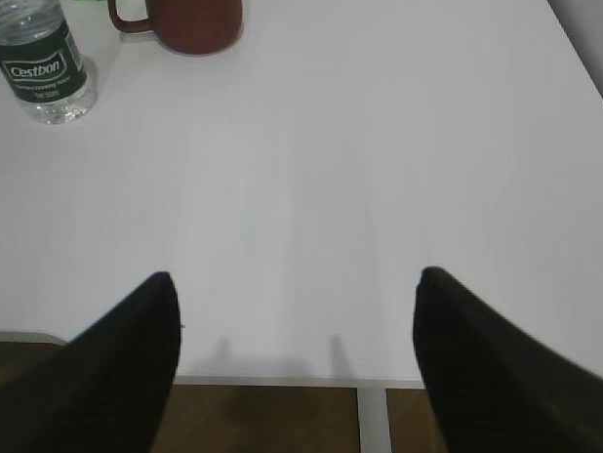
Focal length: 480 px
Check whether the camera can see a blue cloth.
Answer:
No.
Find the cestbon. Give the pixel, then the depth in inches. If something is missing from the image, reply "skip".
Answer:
(44, 64), 13 inches
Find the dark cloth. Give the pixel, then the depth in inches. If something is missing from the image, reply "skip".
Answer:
skip
